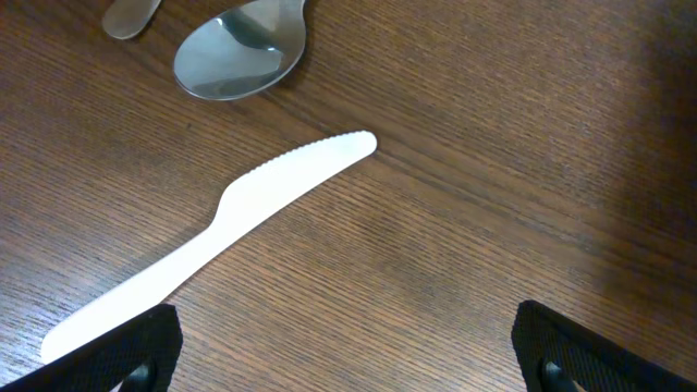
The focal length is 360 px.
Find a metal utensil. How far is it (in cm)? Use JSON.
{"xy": [120, 22], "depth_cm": 16.8}
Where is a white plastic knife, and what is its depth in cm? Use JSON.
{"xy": [277, 183], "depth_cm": 16.0}
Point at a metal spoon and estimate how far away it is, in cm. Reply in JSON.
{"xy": [241, 52], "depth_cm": 15.0}
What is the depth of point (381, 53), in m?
0.166
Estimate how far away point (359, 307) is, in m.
0.159
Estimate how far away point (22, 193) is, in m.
0.164
